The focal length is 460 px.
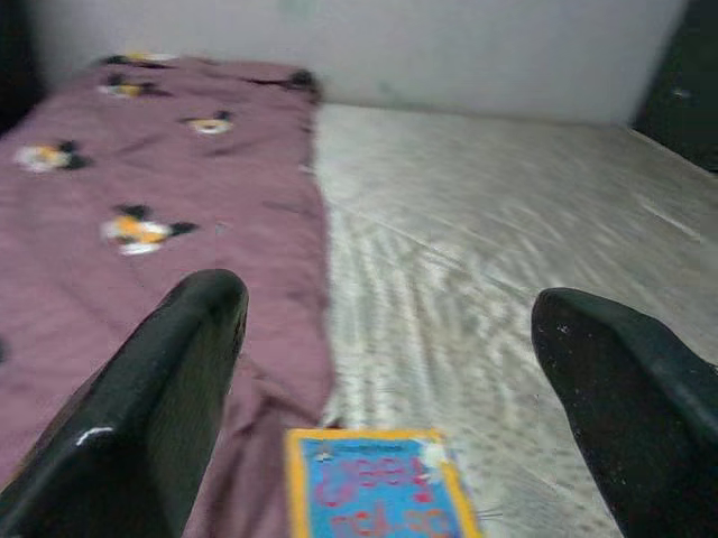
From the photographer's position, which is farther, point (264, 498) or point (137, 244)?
point (137, 244)

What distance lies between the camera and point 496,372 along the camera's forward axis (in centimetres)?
56.5

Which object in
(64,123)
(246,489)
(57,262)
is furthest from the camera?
(64,123)

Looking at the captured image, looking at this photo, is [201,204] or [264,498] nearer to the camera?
[264,498]

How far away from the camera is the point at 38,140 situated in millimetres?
899

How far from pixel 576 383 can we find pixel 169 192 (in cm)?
82.3

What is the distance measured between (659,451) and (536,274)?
740 millimetres

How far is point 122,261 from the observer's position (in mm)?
627

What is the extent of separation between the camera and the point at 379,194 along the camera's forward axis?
36.63 inches

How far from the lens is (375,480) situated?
414 mm

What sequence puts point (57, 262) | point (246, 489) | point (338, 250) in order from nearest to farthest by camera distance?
1. point (246, 489)
2. point (57, 262)
3. point (338, 250)

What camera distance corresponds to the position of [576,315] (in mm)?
85

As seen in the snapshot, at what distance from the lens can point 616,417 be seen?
0.072 meters

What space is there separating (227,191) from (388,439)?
21.72 inches

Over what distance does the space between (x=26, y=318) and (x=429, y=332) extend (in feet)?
1.602

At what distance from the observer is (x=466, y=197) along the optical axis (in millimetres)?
970

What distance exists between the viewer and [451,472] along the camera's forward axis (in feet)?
1.456

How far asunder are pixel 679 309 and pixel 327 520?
2.147 feet

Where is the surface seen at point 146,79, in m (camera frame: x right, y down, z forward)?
(-0.563, -0.497, 1.184)

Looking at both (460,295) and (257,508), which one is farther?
(460,295)

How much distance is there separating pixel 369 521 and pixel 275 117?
0.973 metres

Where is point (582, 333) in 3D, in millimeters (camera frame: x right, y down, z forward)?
(40, 12, 82)

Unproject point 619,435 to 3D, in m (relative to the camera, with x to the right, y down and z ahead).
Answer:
(0.040, 0.026, 0.071)
